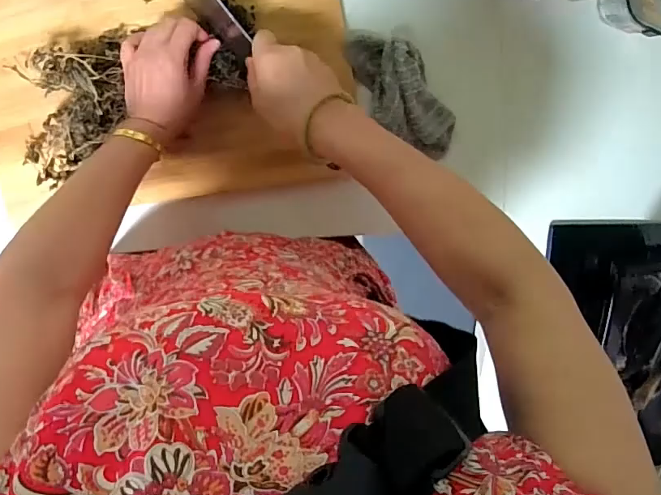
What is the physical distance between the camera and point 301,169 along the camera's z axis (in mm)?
572

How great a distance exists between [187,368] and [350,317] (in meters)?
0.075

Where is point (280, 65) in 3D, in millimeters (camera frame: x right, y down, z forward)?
(-34, -149, 392)

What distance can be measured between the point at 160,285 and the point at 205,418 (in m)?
0.240

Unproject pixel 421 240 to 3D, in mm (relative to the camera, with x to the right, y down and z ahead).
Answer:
(65, -5, 350)

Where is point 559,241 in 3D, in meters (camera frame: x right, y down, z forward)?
(0.339, -0.015, 0.676)

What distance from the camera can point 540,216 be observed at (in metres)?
0.661

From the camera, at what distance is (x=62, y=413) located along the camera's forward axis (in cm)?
16.4

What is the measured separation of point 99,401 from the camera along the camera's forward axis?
17.2cm

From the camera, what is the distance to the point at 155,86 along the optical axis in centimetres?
41.3

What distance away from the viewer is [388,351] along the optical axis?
20.9 centimetres

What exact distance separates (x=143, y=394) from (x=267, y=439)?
5.0 cm

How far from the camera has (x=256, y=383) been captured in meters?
0.192

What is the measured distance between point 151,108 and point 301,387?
0.324 metres

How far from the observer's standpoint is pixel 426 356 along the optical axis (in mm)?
224

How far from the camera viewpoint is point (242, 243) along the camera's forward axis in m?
0.426
